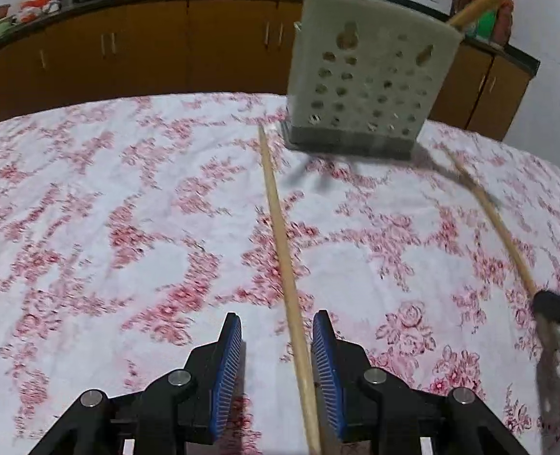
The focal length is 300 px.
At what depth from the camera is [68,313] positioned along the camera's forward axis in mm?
131

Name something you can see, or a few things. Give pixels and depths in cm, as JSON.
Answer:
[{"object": "long wooden stick", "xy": [286, 270], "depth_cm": 16.9}, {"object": "pale perforated utensil holder", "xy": [368, 76], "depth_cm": 21.2}, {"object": "floral table", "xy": [84, 221], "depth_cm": 17.8}]

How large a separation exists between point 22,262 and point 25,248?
0.042 feet

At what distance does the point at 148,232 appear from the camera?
17.8 centimetres

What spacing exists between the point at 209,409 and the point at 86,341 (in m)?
0.10

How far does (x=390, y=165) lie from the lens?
0.27m

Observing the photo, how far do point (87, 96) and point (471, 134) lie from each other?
1621 mm

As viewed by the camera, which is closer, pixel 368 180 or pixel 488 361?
pixel 488 361

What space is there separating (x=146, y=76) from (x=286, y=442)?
1.51m

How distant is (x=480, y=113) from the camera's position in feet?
4.60

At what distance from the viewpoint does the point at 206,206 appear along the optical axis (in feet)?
0.66

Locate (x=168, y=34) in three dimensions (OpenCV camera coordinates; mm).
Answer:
(-490, -872, 1060)

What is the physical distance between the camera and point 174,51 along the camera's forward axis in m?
1.13

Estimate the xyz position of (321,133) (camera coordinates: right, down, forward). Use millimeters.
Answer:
(36, -84, 254)

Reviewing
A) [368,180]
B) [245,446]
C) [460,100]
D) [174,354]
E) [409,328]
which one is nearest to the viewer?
[245,446]

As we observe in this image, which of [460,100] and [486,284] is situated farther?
[460,100]

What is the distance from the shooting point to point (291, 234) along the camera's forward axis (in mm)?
191

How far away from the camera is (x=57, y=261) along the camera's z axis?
15.2cm
